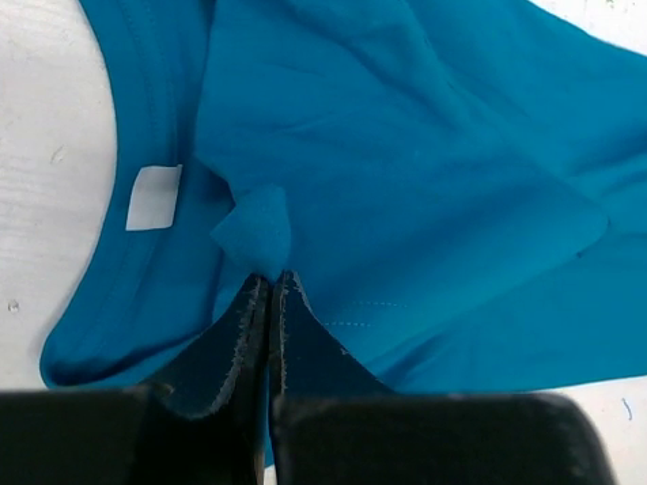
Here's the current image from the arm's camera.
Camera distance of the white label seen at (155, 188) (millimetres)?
210 millimetres, roughly.

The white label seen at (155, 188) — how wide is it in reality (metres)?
0.018 metres, roughly.

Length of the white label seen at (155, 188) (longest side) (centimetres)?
2.6 centimetres or so.

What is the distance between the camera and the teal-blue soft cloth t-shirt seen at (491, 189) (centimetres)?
It's 26.5 centimetres away.

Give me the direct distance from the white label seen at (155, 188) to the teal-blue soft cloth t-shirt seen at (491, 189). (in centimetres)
Straight line: 16.2 centimetres.

